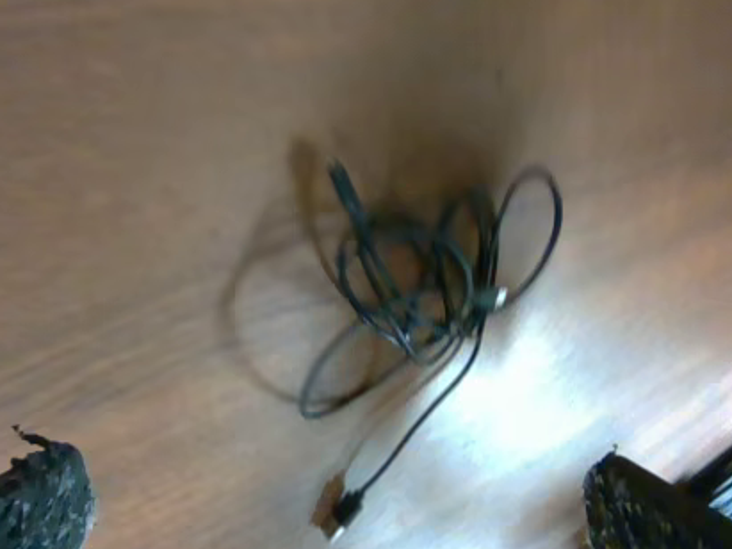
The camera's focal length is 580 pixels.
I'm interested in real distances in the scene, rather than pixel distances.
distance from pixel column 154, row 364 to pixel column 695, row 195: 18in
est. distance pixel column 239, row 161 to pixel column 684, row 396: 19in
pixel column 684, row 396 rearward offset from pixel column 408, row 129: 9in
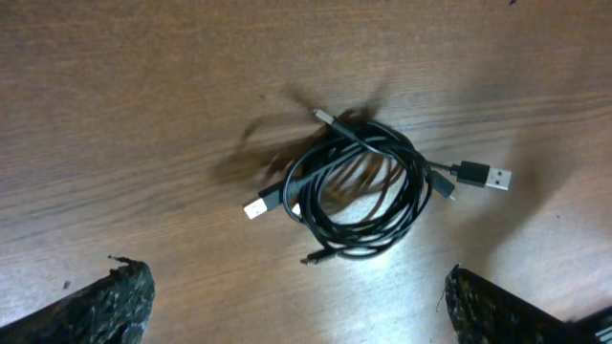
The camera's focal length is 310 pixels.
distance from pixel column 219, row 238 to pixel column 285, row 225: 2in
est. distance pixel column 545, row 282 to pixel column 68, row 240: 20in
